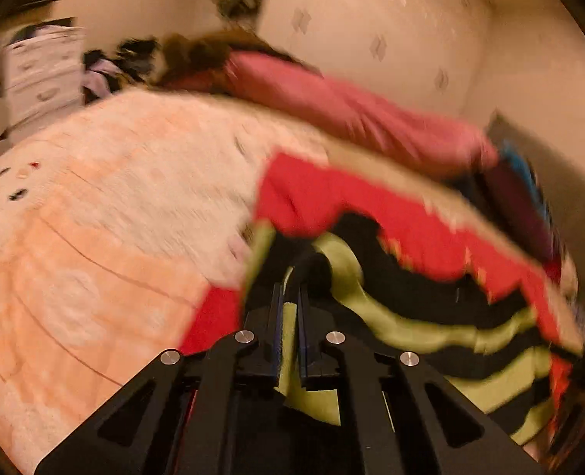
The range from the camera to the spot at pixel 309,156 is 17.9 in.
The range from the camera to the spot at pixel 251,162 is 14.1 in.
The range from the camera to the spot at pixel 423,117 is 25.2 in.
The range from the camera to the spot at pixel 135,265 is 6.7 in.
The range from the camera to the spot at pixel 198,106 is 20.8 in.
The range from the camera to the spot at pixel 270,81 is 24.6 in.
